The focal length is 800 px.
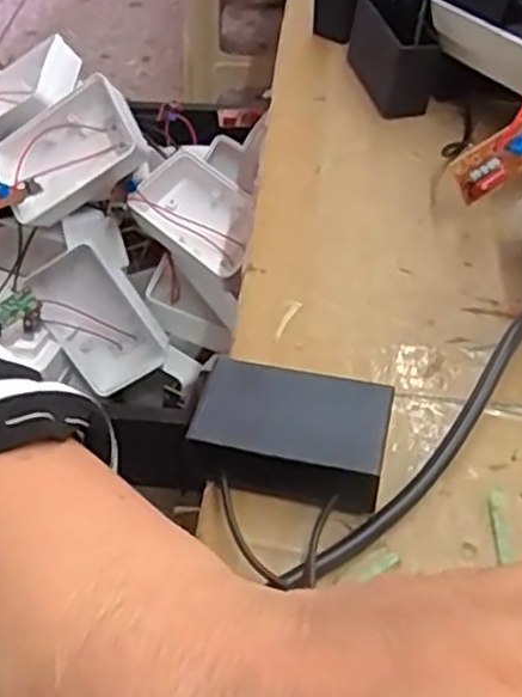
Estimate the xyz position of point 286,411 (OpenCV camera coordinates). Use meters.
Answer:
(0.006, 0.016, 0.201)

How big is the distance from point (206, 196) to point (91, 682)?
0.43 meters

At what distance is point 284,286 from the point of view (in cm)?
25.3

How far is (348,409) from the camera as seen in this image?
7.91 inches

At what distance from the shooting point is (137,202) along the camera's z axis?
49.8cm

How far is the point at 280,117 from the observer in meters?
0.32

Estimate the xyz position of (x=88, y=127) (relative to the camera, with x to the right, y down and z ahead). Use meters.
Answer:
(-0.107, -0.138, 0.488)

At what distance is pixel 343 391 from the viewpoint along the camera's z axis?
0.673 ft

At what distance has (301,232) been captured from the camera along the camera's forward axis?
10.56 inches

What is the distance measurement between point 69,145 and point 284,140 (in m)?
0.23

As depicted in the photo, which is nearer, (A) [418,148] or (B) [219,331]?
(A) [418,148]

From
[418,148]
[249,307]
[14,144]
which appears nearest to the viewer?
[249,307]

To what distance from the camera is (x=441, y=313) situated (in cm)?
24.4

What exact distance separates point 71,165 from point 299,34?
0.18 metres

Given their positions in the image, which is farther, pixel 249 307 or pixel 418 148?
pixel 418 148

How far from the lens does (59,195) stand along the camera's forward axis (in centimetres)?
47.9

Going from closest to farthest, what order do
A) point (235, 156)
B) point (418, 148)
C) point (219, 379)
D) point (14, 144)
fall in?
point (219, 379), point (418, 148), point (14, 144), point (235, 156)

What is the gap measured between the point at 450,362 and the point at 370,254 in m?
0.05

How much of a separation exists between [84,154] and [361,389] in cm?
34.5

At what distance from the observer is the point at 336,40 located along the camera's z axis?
34.7 centimetres

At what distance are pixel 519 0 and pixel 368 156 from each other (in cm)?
7.1

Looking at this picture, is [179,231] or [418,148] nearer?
[418,148]

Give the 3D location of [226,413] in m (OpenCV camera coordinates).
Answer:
(-0.009, 0.016, 0.200)
